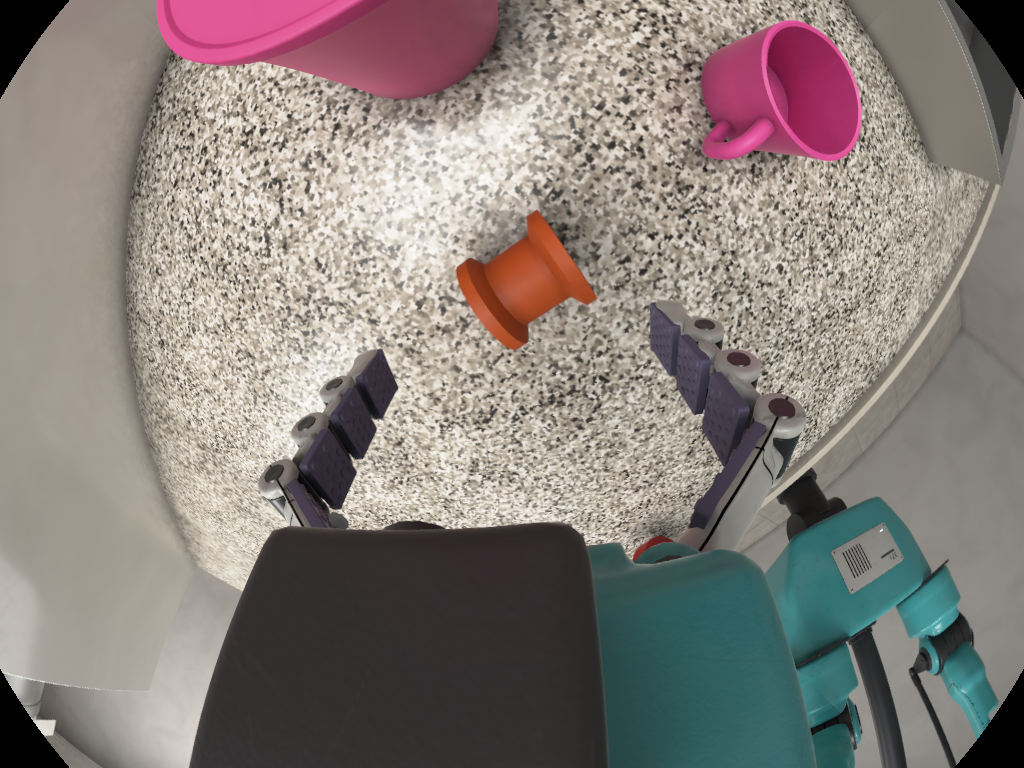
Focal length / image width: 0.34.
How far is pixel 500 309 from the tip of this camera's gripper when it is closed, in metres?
0.060

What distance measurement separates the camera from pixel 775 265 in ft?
0.770

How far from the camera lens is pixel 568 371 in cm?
29.9

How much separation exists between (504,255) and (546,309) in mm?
42

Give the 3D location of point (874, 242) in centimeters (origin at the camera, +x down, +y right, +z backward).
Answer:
(-14.6, 37.5, -20.4)

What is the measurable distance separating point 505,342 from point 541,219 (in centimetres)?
7.6

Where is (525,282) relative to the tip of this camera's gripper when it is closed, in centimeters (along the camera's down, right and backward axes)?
(-4.2, 0.6, -4.8)

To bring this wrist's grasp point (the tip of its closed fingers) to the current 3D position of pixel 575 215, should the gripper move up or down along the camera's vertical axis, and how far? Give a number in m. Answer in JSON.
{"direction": "up", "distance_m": 0.102}

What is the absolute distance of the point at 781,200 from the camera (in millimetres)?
202

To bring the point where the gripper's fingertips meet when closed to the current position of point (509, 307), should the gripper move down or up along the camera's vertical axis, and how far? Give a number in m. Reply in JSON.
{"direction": "up", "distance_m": 0.029}

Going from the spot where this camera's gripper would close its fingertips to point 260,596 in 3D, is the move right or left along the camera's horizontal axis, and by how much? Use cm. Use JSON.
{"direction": "left", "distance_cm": 2.3}

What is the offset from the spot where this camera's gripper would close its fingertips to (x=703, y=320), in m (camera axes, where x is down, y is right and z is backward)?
(-0.007, 0.067, 0.037)

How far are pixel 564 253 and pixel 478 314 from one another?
0.059m

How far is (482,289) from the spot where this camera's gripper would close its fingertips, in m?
0.065

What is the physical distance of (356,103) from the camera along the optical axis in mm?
173

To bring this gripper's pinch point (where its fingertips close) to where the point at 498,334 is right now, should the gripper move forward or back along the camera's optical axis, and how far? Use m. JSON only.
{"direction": "forward", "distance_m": 0.056}

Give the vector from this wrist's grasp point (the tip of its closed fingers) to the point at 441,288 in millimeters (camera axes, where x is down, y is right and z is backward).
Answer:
(-56, -55, -108)

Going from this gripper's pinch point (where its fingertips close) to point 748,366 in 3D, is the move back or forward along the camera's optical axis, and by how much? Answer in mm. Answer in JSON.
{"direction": "back", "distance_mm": 62}

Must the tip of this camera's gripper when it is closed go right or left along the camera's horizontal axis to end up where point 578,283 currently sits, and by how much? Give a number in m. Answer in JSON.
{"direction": "right", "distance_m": 0.035}

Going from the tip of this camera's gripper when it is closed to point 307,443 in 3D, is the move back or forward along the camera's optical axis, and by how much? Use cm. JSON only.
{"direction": "back", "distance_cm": 4.9}
